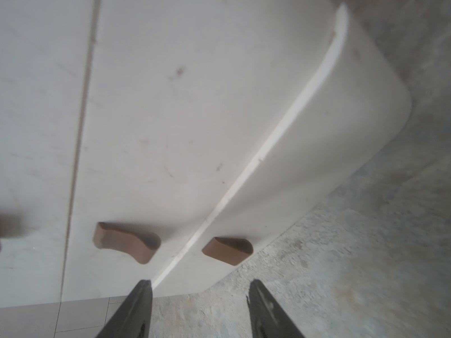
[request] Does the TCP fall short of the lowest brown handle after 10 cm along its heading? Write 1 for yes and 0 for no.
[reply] 0
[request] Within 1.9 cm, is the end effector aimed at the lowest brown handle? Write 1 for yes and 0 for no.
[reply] 0
